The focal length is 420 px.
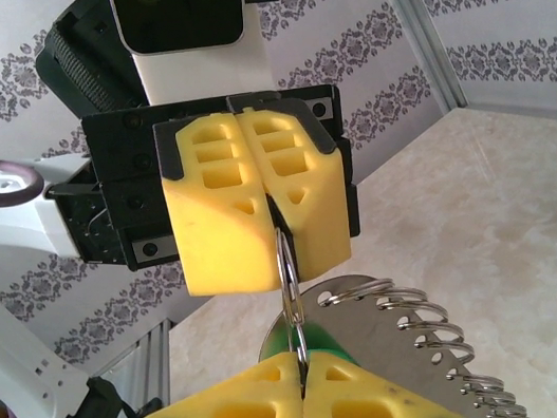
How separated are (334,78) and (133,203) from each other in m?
0.683

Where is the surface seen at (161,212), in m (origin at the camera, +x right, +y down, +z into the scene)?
(-0.046, 0.002, 0.168)

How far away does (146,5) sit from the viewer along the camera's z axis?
0.471ft

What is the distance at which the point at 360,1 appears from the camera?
74.9cm

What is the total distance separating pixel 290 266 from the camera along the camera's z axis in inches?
3.69

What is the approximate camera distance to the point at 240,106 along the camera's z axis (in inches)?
5.93

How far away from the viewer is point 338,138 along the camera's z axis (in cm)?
18.5

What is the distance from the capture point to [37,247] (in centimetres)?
28.7

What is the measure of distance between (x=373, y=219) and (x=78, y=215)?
492 mm

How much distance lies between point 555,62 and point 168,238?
631mm

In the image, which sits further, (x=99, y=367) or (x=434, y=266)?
(x=99, y=367)

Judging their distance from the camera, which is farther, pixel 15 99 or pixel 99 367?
pixel 99 367

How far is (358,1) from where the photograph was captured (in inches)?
29.46

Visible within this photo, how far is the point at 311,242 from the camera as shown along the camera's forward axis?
0.329 ft

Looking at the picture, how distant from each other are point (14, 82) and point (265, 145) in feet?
2.268

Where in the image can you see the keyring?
(290, 279)

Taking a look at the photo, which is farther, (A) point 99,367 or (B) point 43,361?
(A) point 99,367

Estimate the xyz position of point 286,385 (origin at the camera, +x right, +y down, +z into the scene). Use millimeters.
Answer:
(2, 32, 74)
